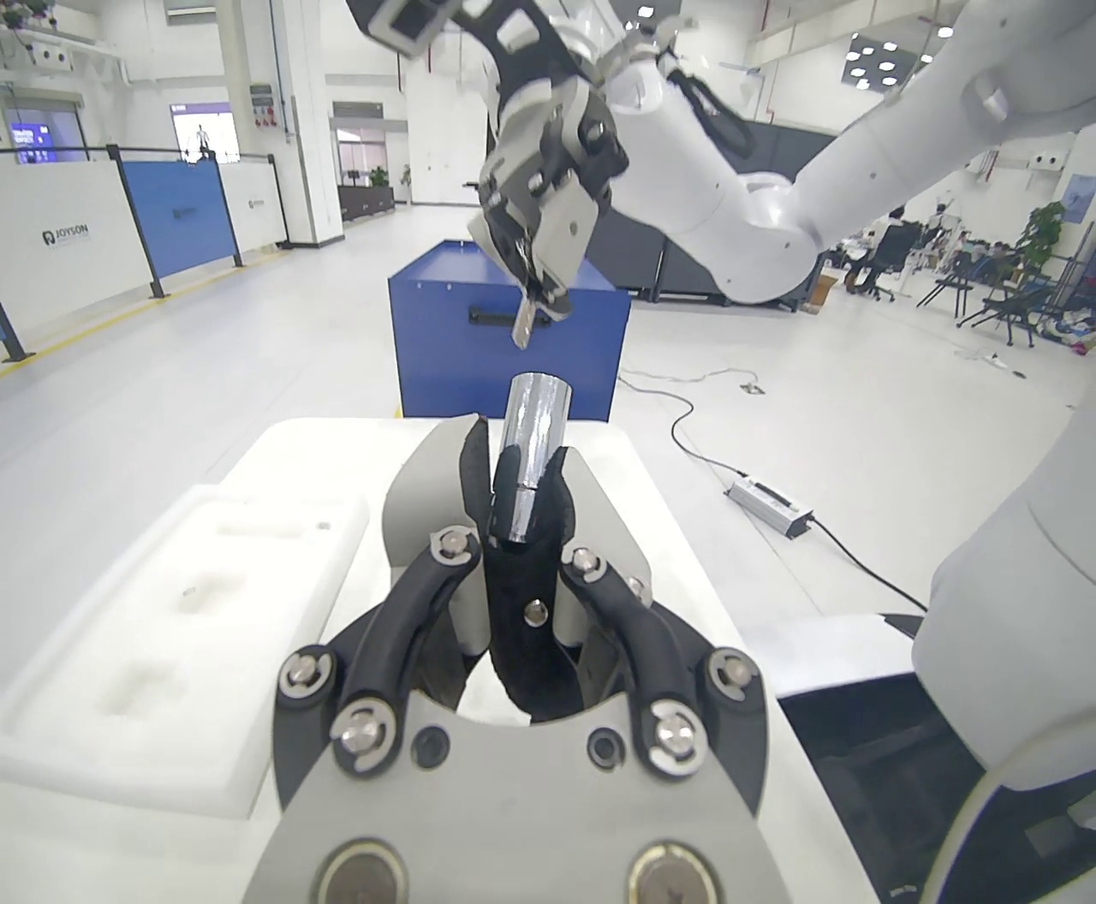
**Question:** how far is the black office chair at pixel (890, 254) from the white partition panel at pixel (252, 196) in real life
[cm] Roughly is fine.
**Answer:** Around 814 centimetres

